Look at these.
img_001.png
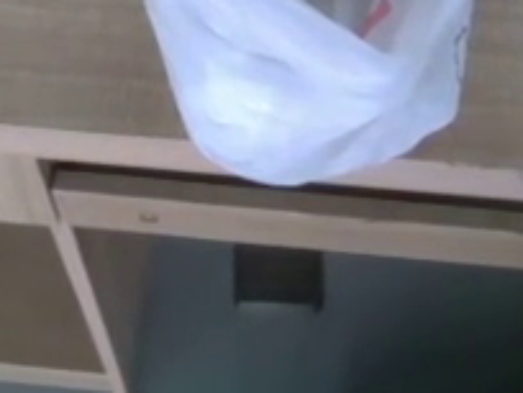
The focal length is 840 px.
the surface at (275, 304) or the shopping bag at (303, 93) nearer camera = shopping bag at (303, 93)
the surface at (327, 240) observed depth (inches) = 19.7
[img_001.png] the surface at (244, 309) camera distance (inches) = 41.6
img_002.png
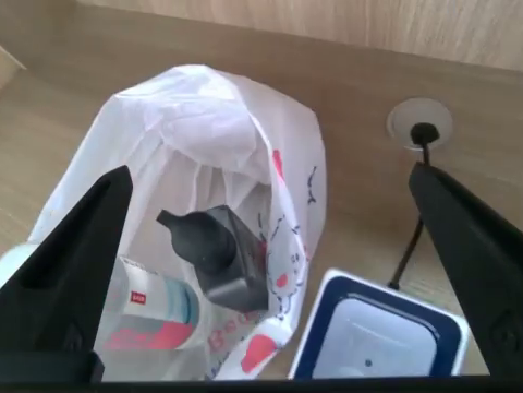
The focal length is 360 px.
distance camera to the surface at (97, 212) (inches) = 3.7
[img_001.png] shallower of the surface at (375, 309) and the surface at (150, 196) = surface at (150, 196)
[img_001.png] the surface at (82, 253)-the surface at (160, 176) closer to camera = surface at (160, 176)
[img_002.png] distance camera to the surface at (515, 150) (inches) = 12.6
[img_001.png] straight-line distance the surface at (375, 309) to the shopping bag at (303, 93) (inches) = 31.2
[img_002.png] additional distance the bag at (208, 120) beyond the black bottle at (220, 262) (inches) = 2.6
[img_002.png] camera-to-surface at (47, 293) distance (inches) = 2.8
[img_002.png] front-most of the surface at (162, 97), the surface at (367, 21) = surface at (162, 97)
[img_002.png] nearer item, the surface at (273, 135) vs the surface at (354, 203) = surface at (273, 135)
